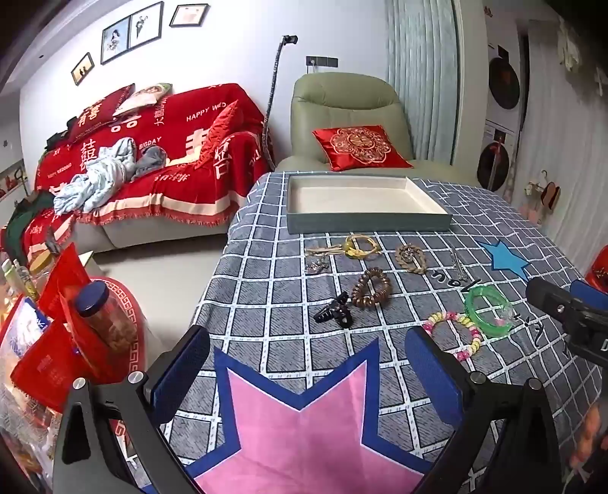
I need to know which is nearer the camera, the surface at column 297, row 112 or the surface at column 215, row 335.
the surface at column 215, row 335
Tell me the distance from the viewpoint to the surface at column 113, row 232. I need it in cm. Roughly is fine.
~100 cm
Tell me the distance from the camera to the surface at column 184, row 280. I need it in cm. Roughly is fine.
~109 cm
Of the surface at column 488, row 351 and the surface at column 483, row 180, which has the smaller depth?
the surface at column 488, row 351
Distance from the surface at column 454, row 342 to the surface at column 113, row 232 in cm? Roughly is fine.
~151 cm
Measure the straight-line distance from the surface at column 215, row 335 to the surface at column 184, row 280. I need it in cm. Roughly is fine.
~103 cm
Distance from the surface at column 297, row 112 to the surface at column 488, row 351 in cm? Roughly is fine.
~145 cm
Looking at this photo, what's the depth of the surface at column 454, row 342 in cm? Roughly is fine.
~19 cm
